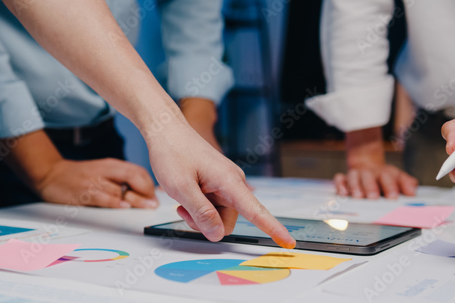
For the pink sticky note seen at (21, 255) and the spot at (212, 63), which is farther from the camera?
The spot at (212, 63).
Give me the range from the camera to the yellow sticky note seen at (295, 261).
51.7 cm.
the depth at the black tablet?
58.9 cm.
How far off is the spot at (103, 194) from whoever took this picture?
83.3 cm.
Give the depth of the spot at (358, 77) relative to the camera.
104.5 cm.
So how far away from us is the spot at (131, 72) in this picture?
61.8 cm.
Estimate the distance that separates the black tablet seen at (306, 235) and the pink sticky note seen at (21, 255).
25.4 cm.
